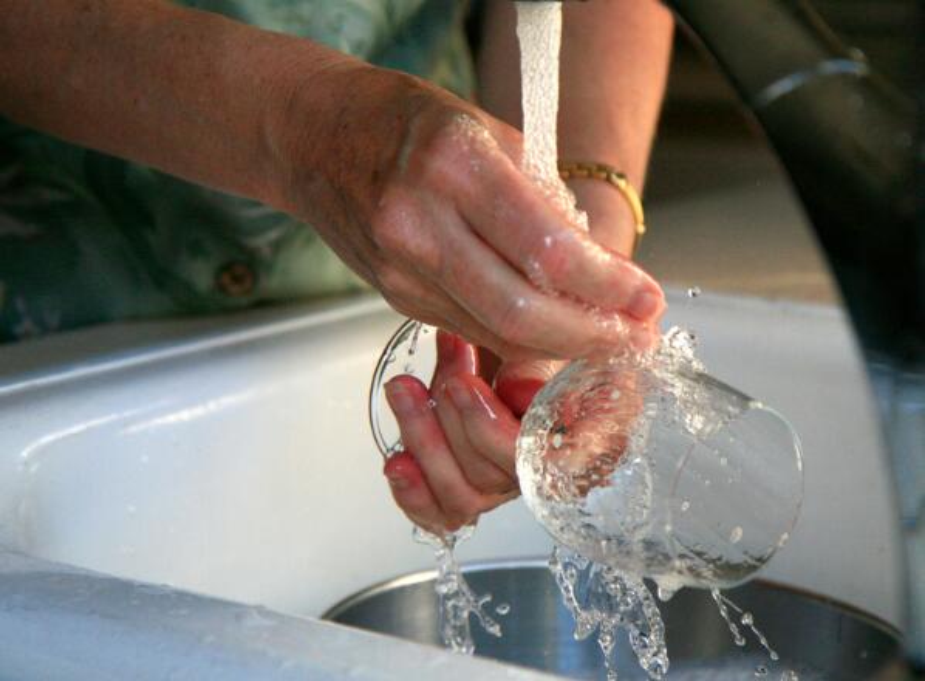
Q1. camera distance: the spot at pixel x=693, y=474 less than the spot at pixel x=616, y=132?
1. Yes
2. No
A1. 1.

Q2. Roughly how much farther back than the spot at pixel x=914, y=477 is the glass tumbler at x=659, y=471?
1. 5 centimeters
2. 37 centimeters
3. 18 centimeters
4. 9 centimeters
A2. 3.

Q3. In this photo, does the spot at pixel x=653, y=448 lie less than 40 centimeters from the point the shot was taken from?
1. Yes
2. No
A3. 2.

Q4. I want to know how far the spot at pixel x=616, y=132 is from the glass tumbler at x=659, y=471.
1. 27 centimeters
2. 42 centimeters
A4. 1.

